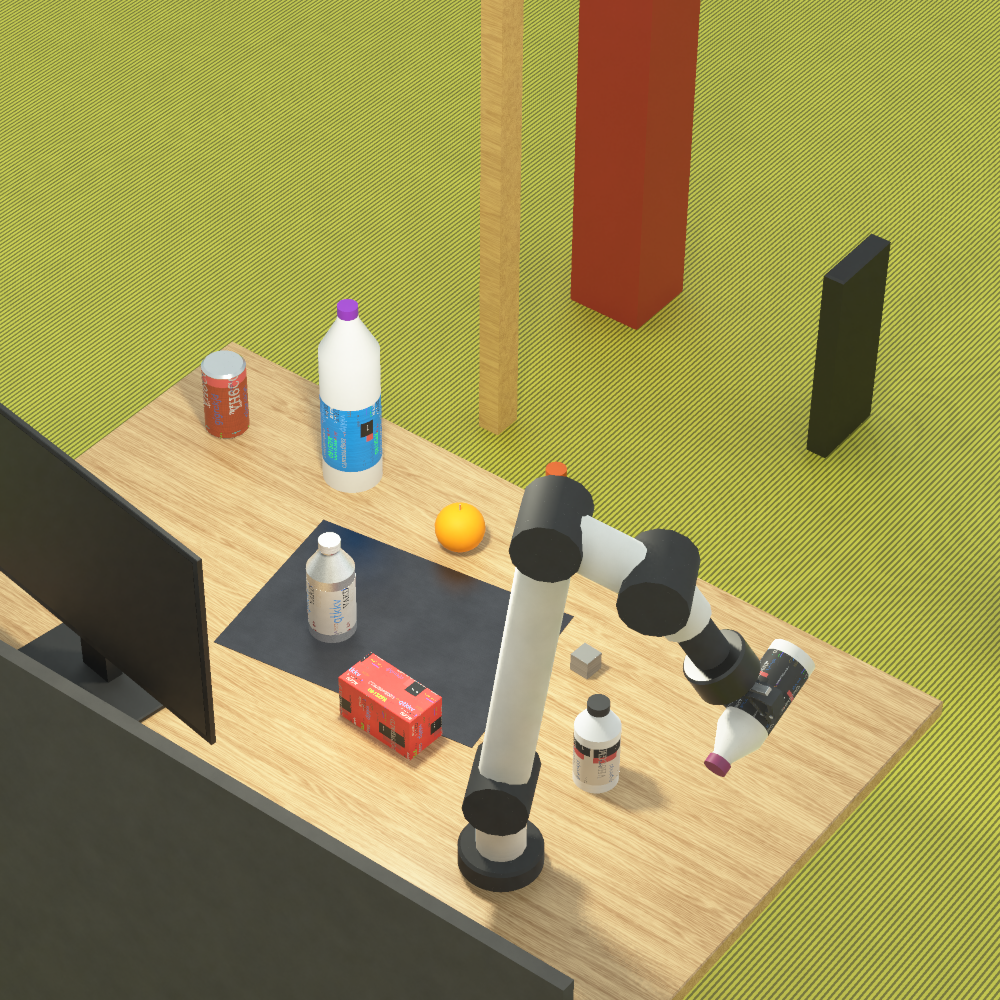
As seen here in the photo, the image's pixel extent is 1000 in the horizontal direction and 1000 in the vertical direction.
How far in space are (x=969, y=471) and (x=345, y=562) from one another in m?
1.95

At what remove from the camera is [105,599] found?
3.92 m

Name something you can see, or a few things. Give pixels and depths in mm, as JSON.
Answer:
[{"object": "monitor", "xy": [103, 584], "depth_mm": 3898}, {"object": "bottle", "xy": [746, 719], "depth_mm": 3543}]

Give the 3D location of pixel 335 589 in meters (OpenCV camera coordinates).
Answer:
(-0.223, 0.121, 4.066)

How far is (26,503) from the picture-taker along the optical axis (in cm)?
395.8

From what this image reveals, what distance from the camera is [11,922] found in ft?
13.54

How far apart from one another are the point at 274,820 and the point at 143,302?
2655 millimetres

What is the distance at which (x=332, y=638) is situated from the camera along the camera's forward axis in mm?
4127

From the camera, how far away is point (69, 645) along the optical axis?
4112 millimetres

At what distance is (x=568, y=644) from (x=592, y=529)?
2.425 feet

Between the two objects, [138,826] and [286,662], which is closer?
[138,826]

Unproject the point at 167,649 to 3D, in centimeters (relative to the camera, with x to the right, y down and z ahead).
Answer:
(-42.6, 19.2, 384.6)

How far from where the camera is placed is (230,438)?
4.45m

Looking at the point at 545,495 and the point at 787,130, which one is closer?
the point at 545,495

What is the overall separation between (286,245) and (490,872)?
263.7 cm

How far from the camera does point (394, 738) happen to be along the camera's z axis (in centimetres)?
396.5

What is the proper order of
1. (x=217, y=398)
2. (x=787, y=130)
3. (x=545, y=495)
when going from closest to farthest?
(x=545, y=495), (x=217, y=398), (x=787, y=130)

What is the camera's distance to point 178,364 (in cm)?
589.0
